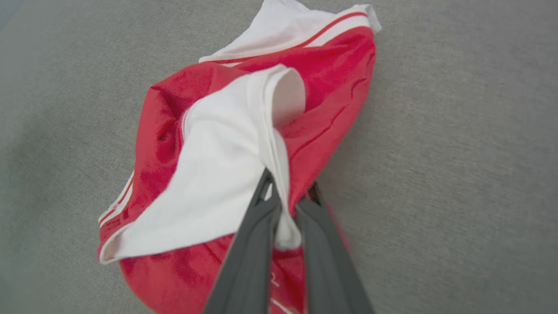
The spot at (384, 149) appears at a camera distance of 19.0 centimeters.
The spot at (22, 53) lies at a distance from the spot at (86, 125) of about 22.4 centimeters.
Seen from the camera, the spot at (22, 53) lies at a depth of 35.4 centimeters.
